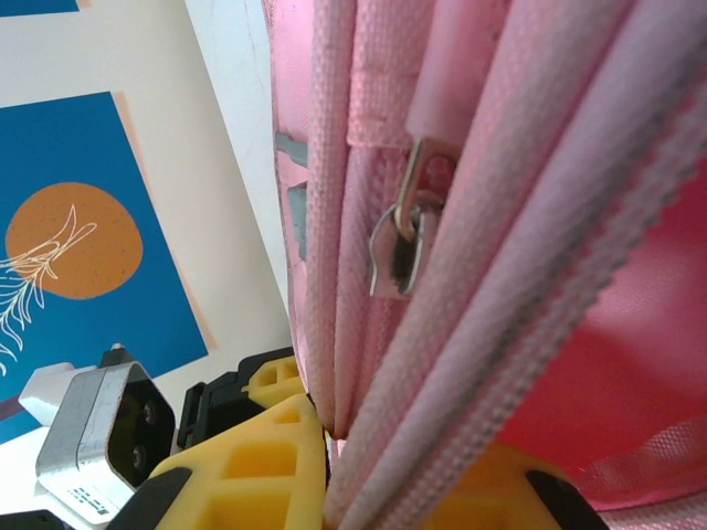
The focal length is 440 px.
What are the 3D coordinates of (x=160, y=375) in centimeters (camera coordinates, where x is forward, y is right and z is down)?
(65.6, -29.0, 16.9)

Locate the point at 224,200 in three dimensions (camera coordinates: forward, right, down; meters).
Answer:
(0.684, -0.199, -0.102)

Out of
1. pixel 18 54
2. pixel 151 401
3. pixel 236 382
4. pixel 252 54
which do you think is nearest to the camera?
pixel 151 401

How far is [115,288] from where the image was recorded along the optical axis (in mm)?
621

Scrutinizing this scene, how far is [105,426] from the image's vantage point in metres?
0.15

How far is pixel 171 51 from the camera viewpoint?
2.088 feet

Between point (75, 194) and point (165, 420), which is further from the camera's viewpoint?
point (75, 194)

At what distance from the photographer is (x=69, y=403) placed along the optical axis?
0.15 meters

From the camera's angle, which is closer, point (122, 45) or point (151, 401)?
point (151, 401)

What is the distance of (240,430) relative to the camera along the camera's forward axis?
75mm

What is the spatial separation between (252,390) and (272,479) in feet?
0.51

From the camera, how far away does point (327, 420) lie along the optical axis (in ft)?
0.26

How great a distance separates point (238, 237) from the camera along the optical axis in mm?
696

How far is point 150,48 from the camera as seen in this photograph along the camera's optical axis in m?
0.62

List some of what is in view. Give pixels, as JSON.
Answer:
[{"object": "silver slider", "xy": [400, 248]}]

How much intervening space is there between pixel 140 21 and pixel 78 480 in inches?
26.23

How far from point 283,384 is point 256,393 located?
0.52 inches

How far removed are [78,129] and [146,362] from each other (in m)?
0.34
